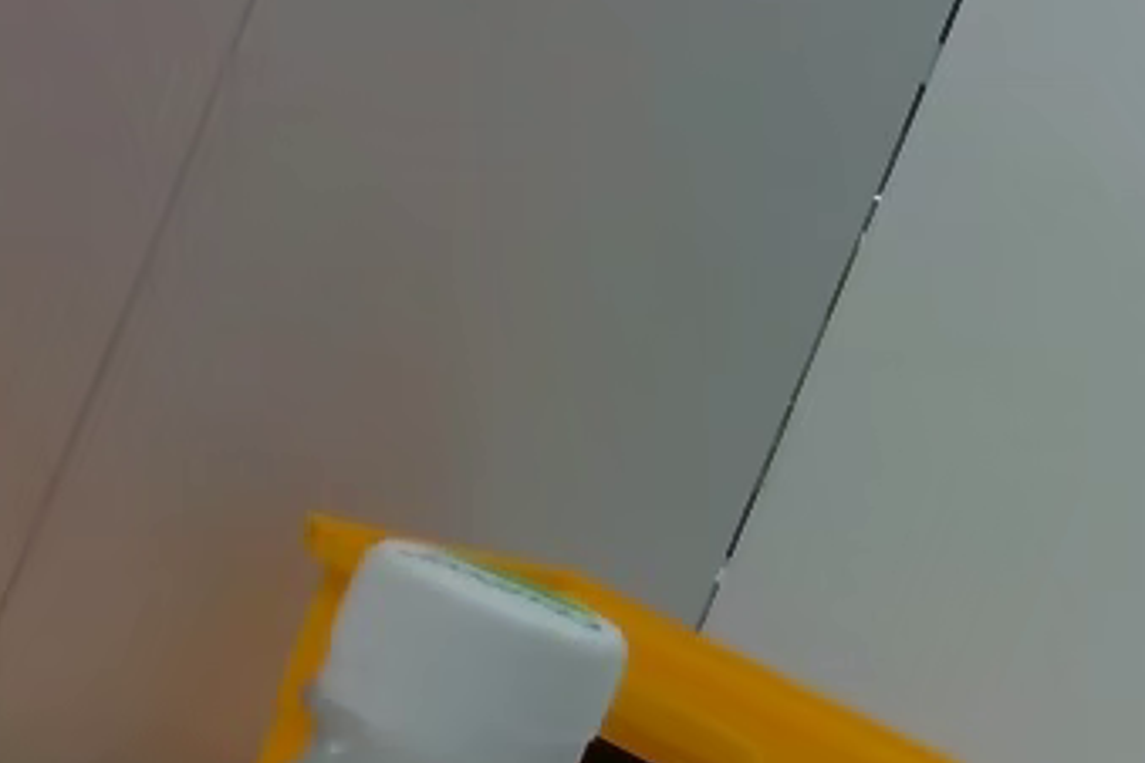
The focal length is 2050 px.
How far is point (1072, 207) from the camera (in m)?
0.94
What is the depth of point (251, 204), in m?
0.63
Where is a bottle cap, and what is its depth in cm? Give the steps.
Pixel: (477, 673)
Edges: (339, 619), (600, 723)
Apparent span = √((600 - 339)² + (723 - 619)²) = 281 px
True span ≈ 3.0 cm
Depth = focal length × true span / apparent span = 2050 × 3.0 / 281 = 21.9 cm
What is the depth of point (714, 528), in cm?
94.8
